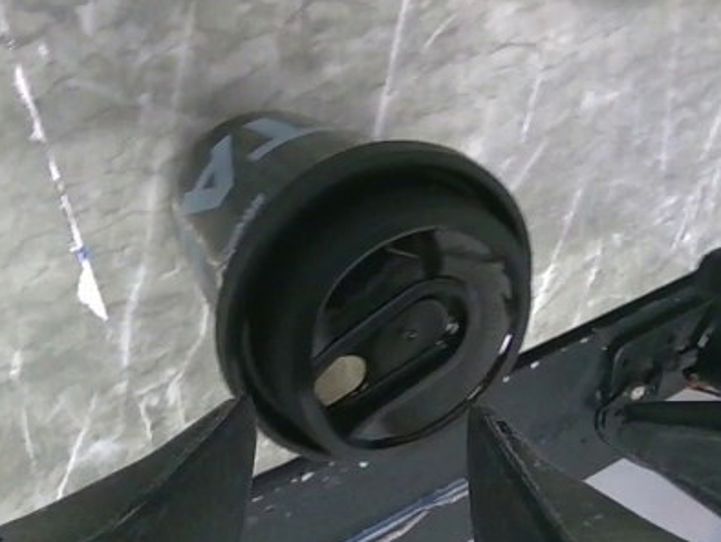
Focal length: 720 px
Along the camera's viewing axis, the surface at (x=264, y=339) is 16.2 cm out.
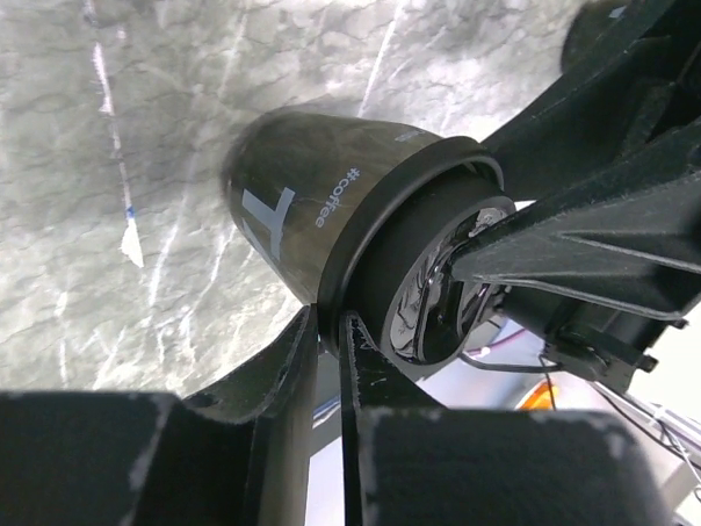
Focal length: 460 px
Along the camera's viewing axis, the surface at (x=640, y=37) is 14.1 cm out.
